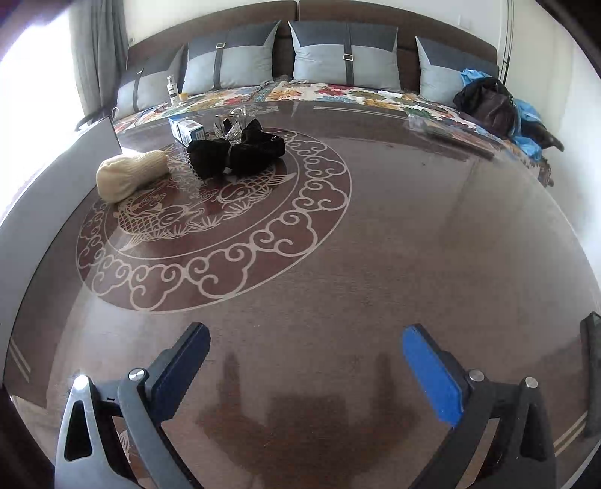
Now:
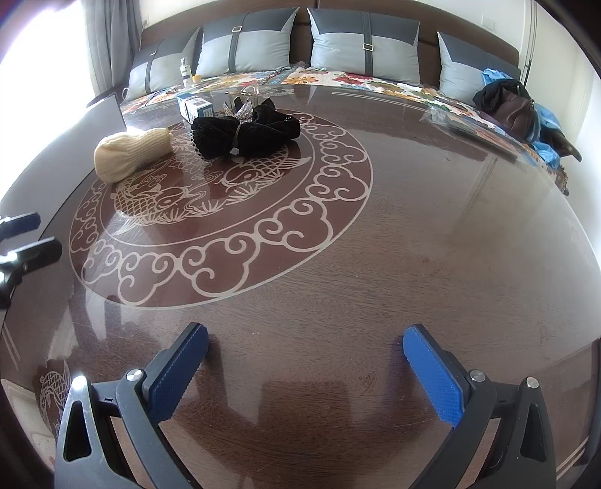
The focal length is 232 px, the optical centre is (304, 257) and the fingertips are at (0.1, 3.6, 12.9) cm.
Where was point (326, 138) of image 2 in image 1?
[309, 154]
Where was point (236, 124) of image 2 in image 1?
[228, 146]
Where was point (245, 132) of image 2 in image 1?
[236, 153]
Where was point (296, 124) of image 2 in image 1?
[282, 143]
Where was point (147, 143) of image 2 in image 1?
[146, 165]
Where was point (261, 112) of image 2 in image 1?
[249, 134]
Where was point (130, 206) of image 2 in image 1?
[134, 224]
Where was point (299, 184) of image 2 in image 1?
[286, 198]
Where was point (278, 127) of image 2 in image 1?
[265, 147]
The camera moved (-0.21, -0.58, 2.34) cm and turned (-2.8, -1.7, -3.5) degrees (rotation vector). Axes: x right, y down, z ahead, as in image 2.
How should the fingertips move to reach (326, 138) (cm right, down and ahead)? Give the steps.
Match in image 1: (309, 154)
Lens distortion: too large to triangulate
Depth by eye ≈ 23.5 cm
Right of the camera ≈ 2.5 cm
Down from the camera ≈ -13.4 cm
Offset = (right, down, depth) − fingertips = (2.5, -13.4, 23.5) − (0.1, 3.6, 12.9) = (2.4, -17.0, 10.6) cm
Between the fingers? no
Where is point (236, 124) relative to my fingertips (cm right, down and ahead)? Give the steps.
Match in image 1: (228, 146)
Lens distortion: too large to triangulate
Depth by eye ≈ 18.8 cm
Right of the camera ≈ -6.5 cm
Down from the camera ≈ -12.8 cm
Offset = (right, down, depth) − fingertips = (-6.5, -12.8, 18.8) − (0.1, 3.6, 12.9) = (-6.6, -16.4, 5.9) cm
Between the fingers? no
